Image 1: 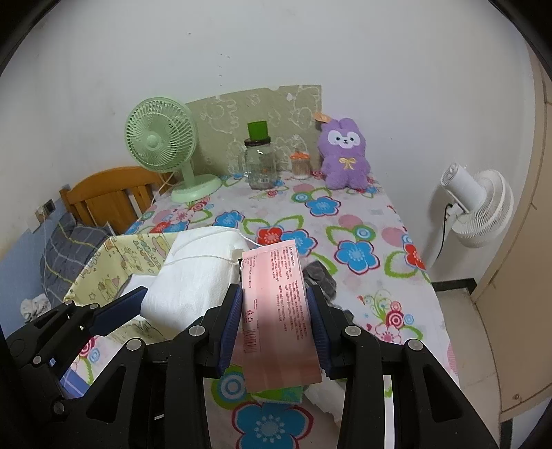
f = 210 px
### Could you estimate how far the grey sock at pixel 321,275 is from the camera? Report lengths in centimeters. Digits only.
25.3

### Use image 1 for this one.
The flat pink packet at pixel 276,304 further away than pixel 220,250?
No.

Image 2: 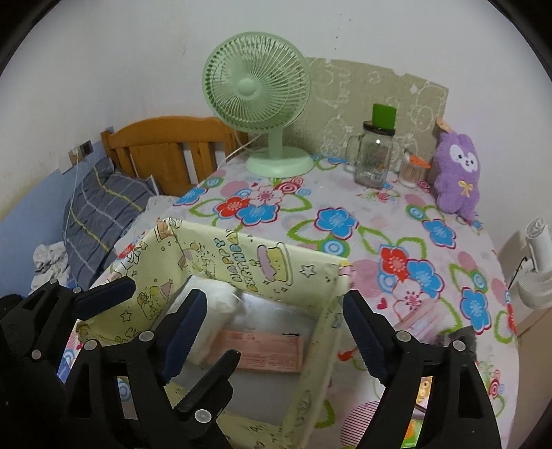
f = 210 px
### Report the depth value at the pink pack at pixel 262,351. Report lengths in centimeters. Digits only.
18.0

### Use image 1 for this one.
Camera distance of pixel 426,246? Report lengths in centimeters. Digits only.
78.0

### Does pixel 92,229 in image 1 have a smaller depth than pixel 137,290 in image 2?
No.

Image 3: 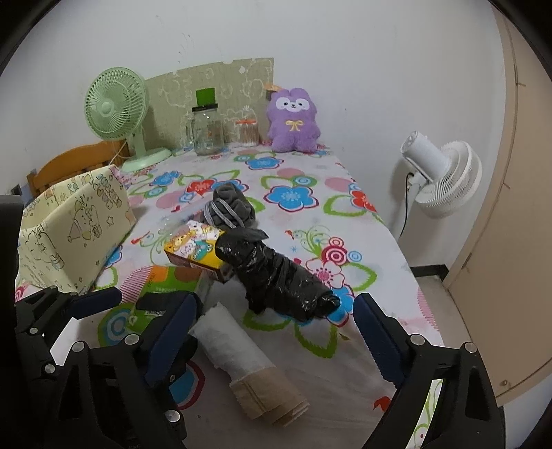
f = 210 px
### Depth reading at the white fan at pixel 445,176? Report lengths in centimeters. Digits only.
45.4

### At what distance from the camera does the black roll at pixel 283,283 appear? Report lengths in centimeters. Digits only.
15.3

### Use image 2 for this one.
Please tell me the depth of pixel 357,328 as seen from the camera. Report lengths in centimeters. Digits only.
9.1

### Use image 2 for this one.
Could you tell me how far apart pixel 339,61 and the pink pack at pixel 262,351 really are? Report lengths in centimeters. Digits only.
59.9

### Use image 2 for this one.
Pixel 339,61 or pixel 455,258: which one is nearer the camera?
pixel 455,258

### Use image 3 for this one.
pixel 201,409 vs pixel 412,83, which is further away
pixel 412,83

